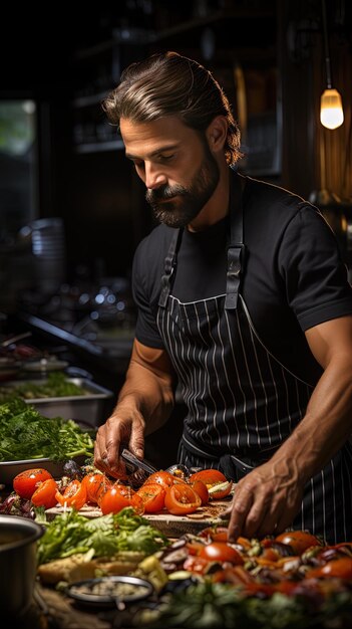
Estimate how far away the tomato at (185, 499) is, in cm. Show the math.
Edge pixels: (164, 501), (201, 501)
Actual size: about 9.3 cm
Apparent size = 201 - 164 = 37 px
Focal length: about 1040 px
Depth = focal length * actual size / apparent size = 1040 * 9.3 / 37 = 261.4 cm
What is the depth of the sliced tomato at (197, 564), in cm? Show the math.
Edge pixels: (184, 562), (207, 569)
Actual size: about 5.2 cm
Apparent size = sqrt((207 - 184)^2 + (569 - 562)^2) = 24 px
Depth = focal length * actual size / apparent size = 1040 * 5.2 / 24 = 225.3 cm
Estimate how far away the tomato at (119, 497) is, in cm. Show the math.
Edge pixels: (100, 504), (143, 504)
Actual size: about 11.1 cm
Apparent size = 143 - 100 = 43 px
Depth = focal length * actual size / apparent size = 1040 * 11.1 / 43 = 268.5 cm
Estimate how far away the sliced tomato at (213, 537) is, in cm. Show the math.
Edge pixels: (199, 537), (227, 534)
Actual size: about 6.7 cm
Apparent size = sqrt((227 - 199)^2 + (537 - 534)^2) = 28 px
Depth = focal length * actual size / apparent size = 1040 * 6.7 / 28 = 248.9 cm
